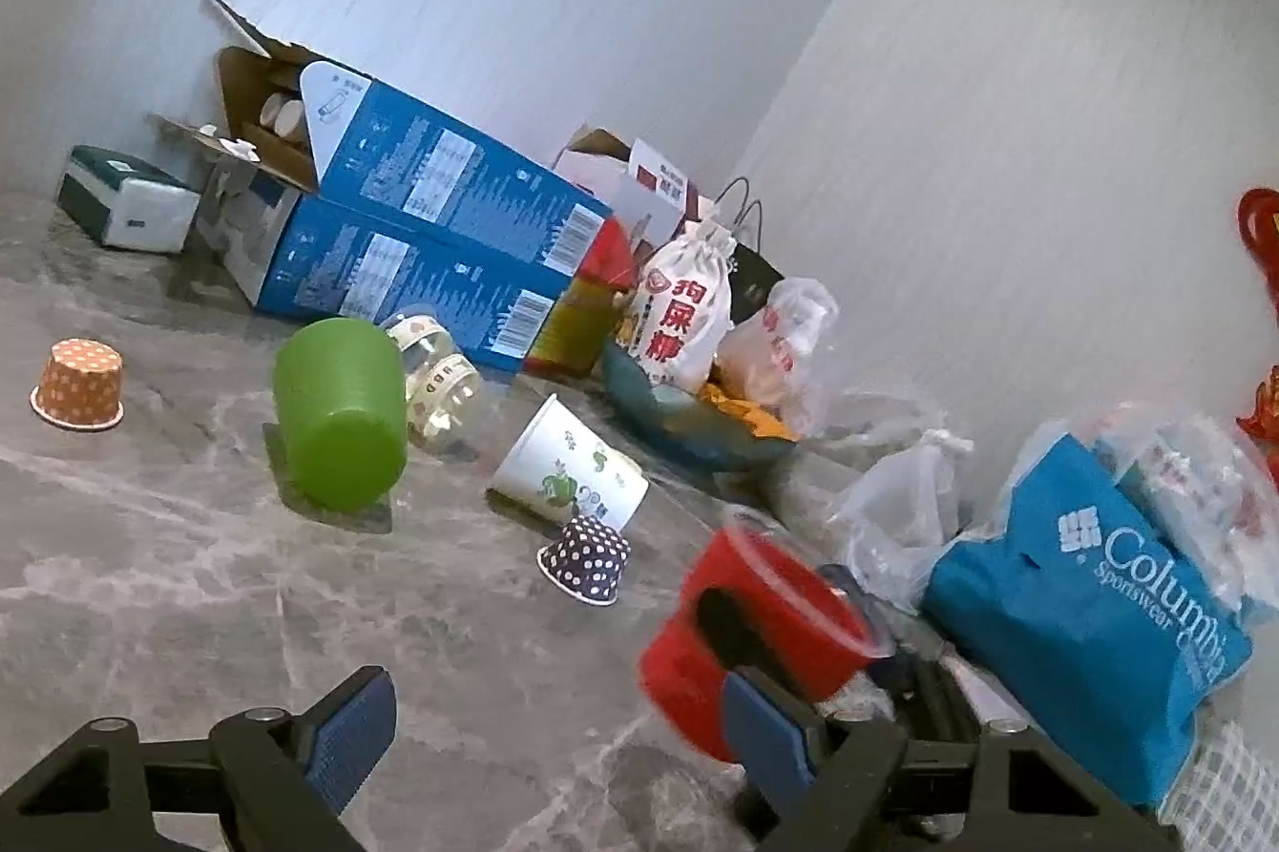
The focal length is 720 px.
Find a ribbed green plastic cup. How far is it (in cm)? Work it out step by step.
Pixel: (337, 380)
Edges: (278, 425), (405, 404)
Span in the image = sqrt((405 - 278)^2 + (425 - 404)^2) = 129 px
Real span ≈ 6.1 cm
Depth = focal length * real span / span in the image = 720 * 6.1 / 129 = 34.0 cm
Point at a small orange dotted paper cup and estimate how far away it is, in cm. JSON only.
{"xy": [77, 393], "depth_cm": 26.3}
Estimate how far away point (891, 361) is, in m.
1.01
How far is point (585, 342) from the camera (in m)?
0.83
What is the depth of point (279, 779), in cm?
8.0
